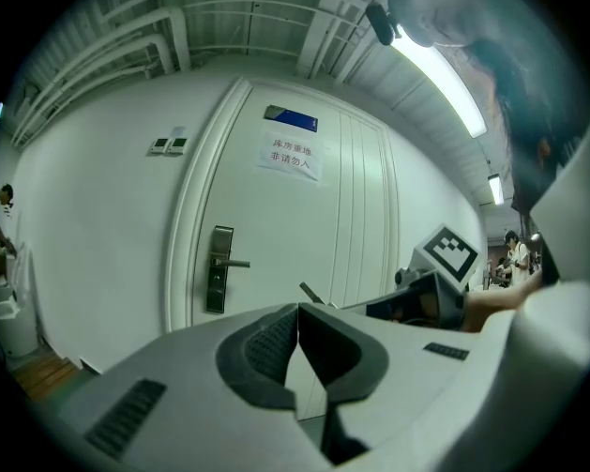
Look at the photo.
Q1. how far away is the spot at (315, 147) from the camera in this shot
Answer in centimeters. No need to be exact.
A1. 65 centimeters

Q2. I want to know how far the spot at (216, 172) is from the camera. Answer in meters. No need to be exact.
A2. 0.52 meters

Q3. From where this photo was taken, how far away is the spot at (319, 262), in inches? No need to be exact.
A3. 24 inches

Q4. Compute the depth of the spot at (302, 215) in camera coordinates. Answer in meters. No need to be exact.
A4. 0.60 meters

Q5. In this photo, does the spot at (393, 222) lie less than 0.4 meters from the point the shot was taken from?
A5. no

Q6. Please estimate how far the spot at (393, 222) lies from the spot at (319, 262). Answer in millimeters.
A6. 524 millimeters

